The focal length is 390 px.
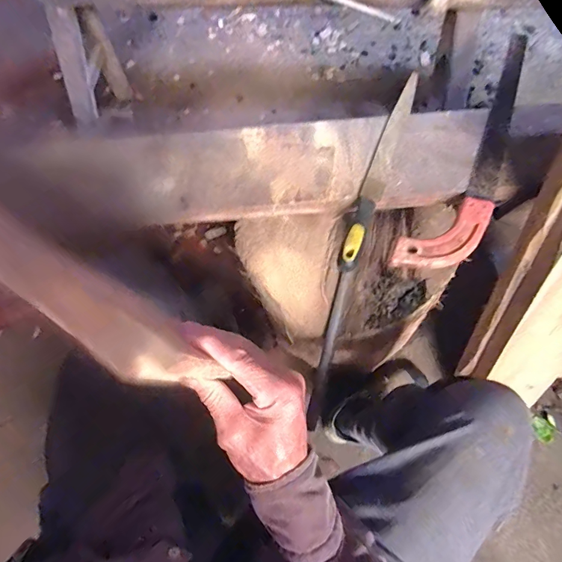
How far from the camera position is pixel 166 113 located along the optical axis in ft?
4.030

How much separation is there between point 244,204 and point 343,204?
0.454 feet

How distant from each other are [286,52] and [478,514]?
137.9 cm

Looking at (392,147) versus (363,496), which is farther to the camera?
(392,147)

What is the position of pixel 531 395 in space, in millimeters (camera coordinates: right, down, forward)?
(498, 228, 769)

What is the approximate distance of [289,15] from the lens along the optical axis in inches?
54.12

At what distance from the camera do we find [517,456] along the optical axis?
405 mm

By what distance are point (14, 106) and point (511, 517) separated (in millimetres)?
1827

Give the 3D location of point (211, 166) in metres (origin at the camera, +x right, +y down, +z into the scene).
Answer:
(-0.103, -0.169, 0.571)

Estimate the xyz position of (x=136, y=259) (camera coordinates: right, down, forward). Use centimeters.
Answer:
(-39.3, -5.8, 105.5)

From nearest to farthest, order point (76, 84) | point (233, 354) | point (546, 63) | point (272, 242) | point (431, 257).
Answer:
1. point (233, 354)
2. point (431, 257)
3. point (272, 242)
4. point (76, 84)
5. point (546, 63)

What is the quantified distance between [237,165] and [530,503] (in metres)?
0.911

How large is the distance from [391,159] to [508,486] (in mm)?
424

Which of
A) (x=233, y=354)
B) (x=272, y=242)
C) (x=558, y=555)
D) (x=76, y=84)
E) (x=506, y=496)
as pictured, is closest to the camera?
(x=233, y=354)

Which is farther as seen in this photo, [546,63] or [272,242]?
[546,63]

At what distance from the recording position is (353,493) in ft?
1.426

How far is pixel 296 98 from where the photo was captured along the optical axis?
1.258m

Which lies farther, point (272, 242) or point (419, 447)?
point (272, 242)

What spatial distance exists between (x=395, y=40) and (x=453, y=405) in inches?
52.67

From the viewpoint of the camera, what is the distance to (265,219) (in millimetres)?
637

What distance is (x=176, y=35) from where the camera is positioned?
1.366 m

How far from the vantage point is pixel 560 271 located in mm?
508

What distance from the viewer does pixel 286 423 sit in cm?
29.2
